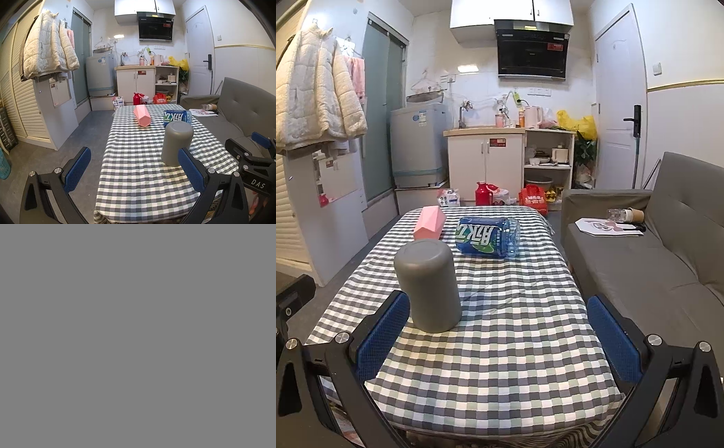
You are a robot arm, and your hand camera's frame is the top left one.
Looking at the checked tablecloth at pixel x=138, y=172 and the pink faceted container at pixel x=142, y=116, the camera sits closer to the checked tablecloth.
Pixel x=70, y=113 is at a depth of 129.3cm.
Pixel x=184, y=111 is at a depth of 37.4cm.
As far as I can tell, pixel x=54, y=64 is 66.2cm from the camera.
